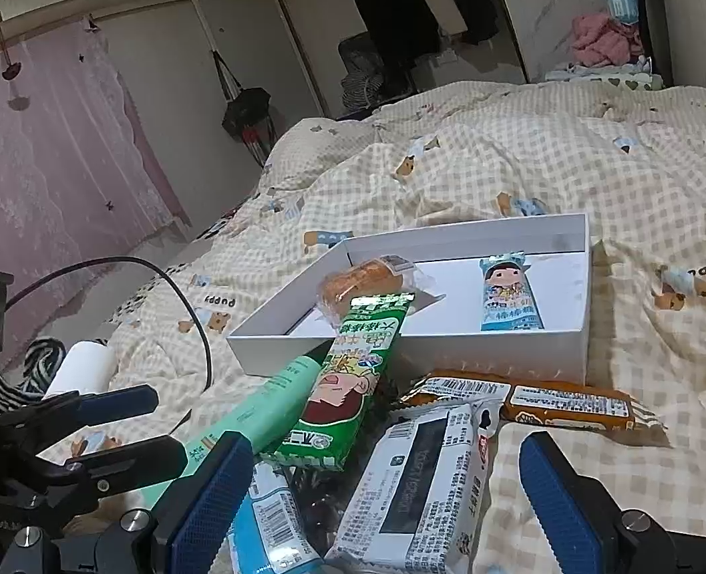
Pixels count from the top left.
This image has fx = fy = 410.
nearer to lens (point (429, 31) / point (580, 212)): Point (580, 212)
point (548, 30) z-depth: 1582mm
range to point (306, 231): 565mm
